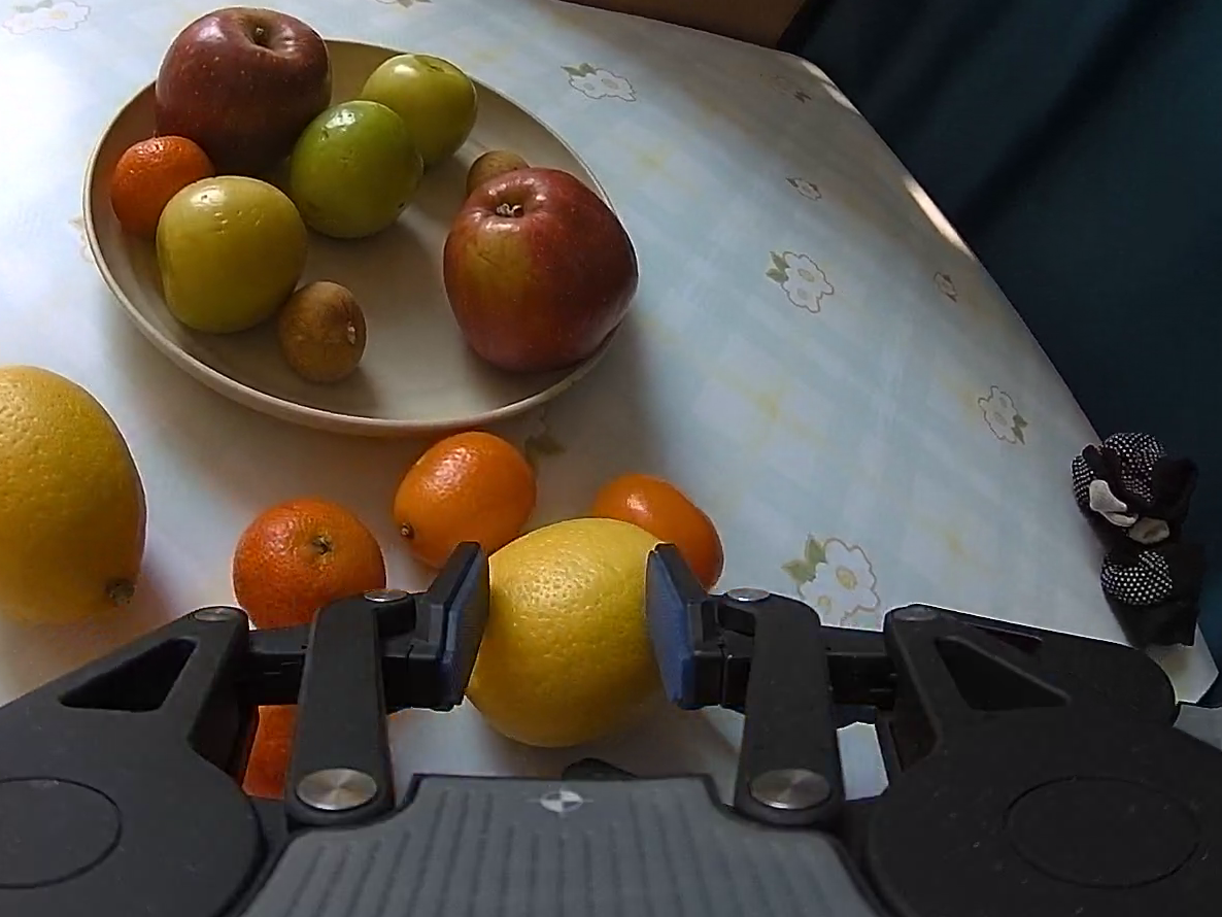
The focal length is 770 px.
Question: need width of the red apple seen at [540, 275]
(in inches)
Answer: I'd say 2.3 inches.

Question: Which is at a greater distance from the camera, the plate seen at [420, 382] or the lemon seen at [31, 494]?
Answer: The plate sits farther back.

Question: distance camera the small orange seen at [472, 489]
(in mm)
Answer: I'd say 198 millimetres.

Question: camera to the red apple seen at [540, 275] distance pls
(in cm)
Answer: The red apple seen at [540, 275] sits about 21.9 centimetres away.

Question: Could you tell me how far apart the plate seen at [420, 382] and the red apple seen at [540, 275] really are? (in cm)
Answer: Estimated: 5.5 centimetres.

